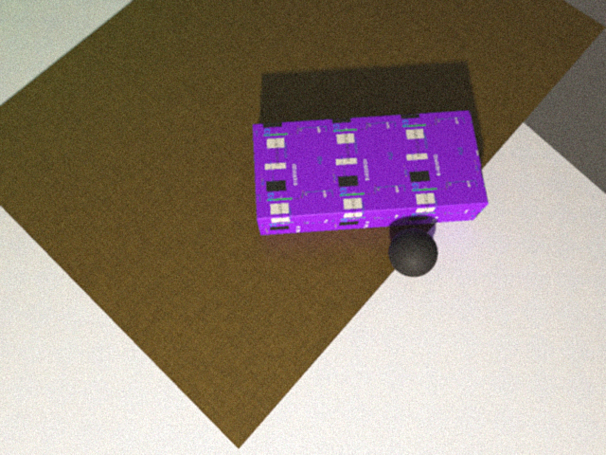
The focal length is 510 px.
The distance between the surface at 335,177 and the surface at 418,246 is 8.6cm.
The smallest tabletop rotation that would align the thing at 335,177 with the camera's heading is 86°.
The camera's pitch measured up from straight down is 19°.
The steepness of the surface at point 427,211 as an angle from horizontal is 89°.
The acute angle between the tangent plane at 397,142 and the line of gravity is 90°.
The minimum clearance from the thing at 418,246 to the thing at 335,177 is 1.1cm.
